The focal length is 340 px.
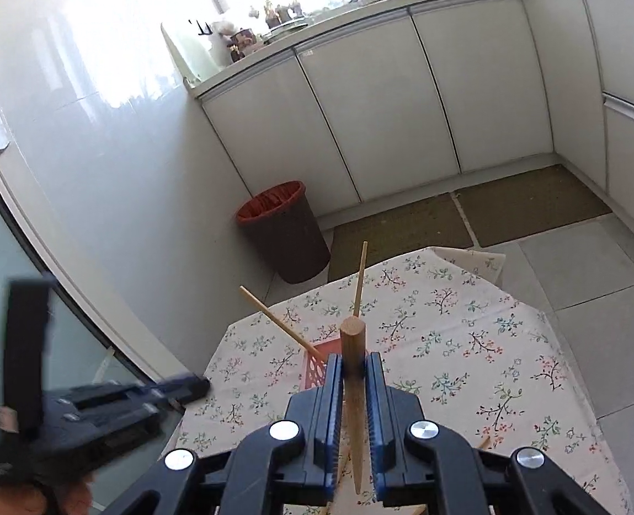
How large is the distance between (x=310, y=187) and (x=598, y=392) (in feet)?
3.793

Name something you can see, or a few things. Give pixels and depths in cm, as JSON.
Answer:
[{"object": "chopstick", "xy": [352, 359], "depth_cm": 11.9}, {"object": "table", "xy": [526, 359], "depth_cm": 36.2}]

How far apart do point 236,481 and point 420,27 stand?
1207 mm

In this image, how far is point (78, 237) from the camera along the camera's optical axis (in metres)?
0.594

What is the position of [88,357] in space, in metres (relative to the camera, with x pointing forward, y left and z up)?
(0.453, 0.385, -0.153)

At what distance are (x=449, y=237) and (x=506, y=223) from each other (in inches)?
7.94

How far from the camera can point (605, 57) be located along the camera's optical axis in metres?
0.488

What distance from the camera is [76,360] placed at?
42.9 centimetres

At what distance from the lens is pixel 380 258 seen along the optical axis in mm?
1127

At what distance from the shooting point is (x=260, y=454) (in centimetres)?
6.8

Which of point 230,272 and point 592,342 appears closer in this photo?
point 592,342

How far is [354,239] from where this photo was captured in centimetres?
129.3

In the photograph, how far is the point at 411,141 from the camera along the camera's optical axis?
1.145 meters

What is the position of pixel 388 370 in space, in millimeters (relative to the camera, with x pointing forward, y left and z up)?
(459, -101, -161)

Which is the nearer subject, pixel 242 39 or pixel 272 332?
pixel 272 332

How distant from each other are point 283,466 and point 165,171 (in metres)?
1.002

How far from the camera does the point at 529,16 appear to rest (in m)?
0.758

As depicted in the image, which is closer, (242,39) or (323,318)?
(323,318)
